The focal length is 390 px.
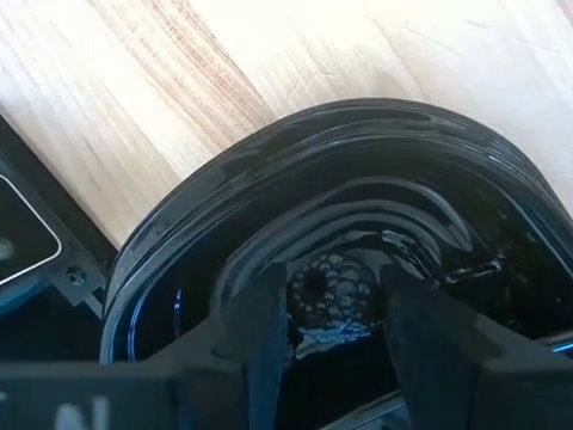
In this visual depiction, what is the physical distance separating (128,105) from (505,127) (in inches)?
5.57

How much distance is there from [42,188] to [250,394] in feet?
0.479

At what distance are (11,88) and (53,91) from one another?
0.020m

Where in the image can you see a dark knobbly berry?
(330, 293)

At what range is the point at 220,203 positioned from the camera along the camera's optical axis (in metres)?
0.103

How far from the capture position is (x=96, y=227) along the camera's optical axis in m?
0.177

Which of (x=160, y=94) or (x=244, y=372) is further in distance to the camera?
(x=160, y=94)

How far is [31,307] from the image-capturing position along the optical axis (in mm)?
168

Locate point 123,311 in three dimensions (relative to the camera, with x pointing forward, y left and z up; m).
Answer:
(0.117, 0.048, -0.028)

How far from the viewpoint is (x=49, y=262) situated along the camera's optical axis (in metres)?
0.154

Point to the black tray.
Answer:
(509,203)

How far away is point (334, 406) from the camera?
0.129 m

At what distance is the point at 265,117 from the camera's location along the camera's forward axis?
0.147 m

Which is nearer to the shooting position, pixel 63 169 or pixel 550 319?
pixel 550 319

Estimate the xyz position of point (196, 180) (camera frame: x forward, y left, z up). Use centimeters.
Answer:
(10.7, 2.4, 0.9)

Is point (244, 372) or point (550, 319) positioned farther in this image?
point (550, 319)

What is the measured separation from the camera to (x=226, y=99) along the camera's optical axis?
0.487 ft

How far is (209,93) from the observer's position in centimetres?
14.9

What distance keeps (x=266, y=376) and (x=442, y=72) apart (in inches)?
4.38
